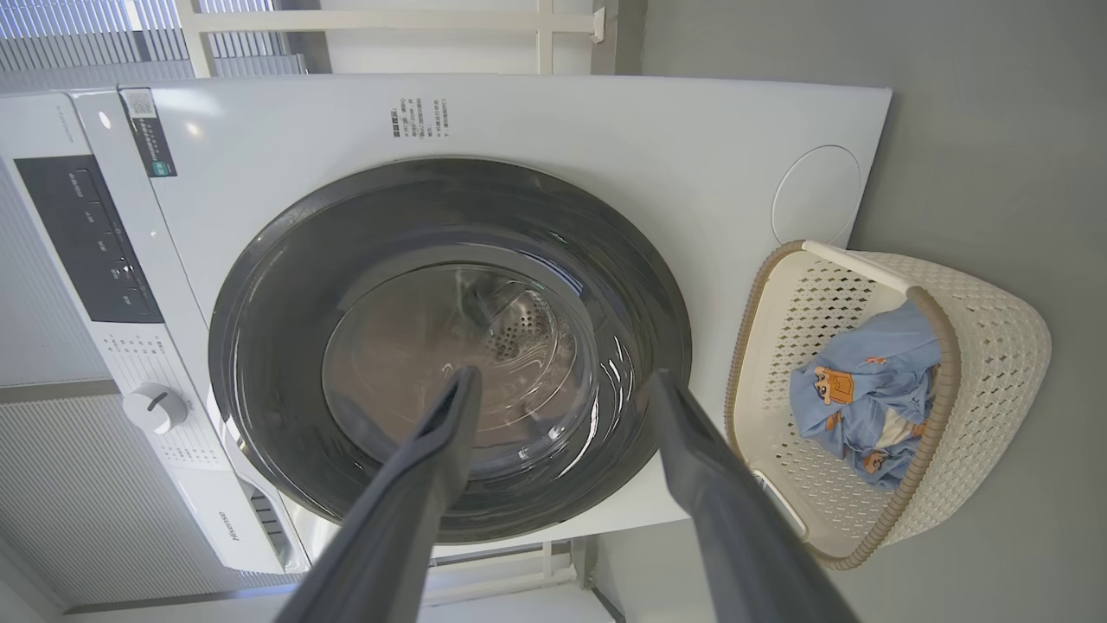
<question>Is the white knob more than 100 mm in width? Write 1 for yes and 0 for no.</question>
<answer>0</answer>
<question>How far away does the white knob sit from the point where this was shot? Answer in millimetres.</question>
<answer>400 mm.</answer>
